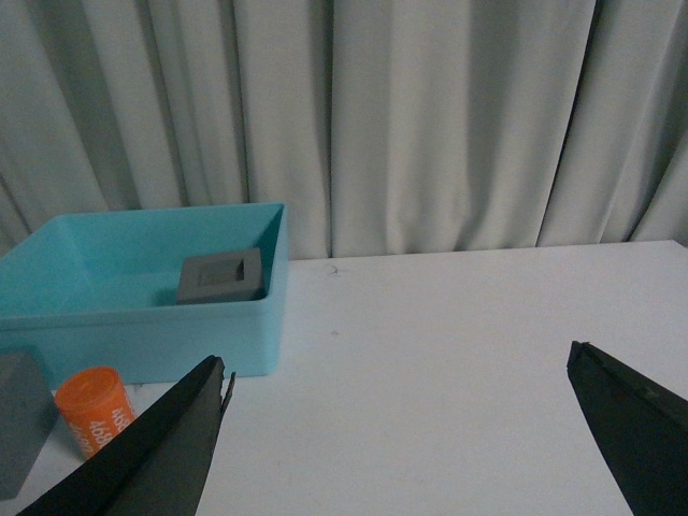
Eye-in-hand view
- The surface at x=616, y=475 — depth? Don't use digits.
- nine centimetres
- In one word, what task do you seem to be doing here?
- Packing
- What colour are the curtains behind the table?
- The curtains are light grey.
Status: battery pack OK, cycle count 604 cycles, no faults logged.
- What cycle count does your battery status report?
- 604 cycles
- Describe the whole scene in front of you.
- A white table stands in front of pale grey curtains, with an open teal bin on its left side holding a dark grey block with a recess. Near the bin are an orange cylindrical container with light lettering and another dark grey object cut off by the left edge. Your two dark gripper fingers are visible at the bottom, and the right part of the table is empty.
